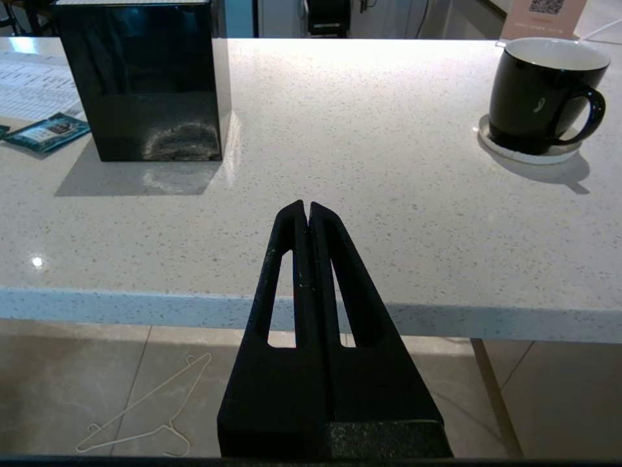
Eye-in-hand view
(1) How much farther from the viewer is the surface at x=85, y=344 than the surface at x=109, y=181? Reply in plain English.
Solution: Depth difference is 84.5 cm.
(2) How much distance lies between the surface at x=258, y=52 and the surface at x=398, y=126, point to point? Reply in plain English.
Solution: It comes to 32.6 cm.
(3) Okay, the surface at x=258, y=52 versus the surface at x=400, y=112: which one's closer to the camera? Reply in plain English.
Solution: The surface at x=400, y=112, I think.
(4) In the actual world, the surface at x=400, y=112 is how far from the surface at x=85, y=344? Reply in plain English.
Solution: Straight line: 120.4 cm.
